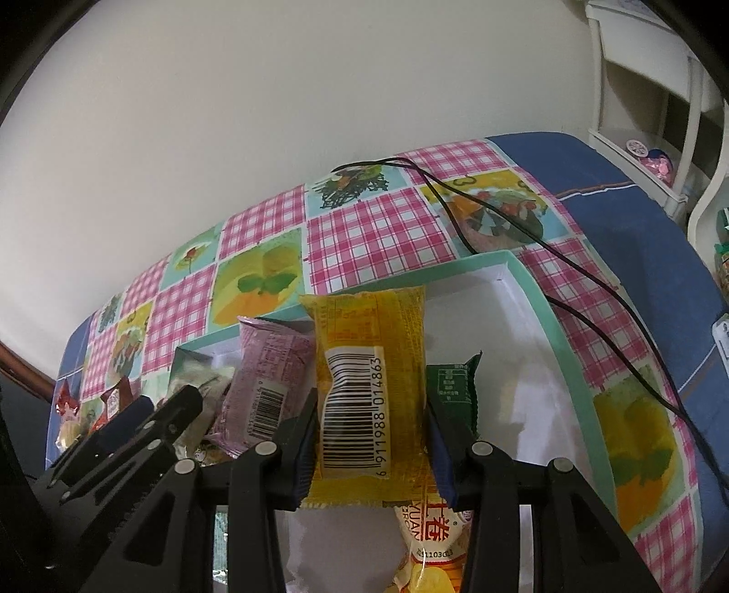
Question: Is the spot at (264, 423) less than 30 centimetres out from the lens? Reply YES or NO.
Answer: YES

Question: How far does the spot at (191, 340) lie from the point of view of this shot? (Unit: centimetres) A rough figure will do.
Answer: approx. 21 centimetres

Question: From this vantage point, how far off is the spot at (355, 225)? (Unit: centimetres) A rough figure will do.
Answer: approx. 26 centimetres

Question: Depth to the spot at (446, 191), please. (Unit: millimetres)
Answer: approx. 256 millimetres

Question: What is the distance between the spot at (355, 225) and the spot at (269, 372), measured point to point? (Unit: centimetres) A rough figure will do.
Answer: approx. 16 centimetres

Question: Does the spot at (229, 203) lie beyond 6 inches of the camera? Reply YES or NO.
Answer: YES

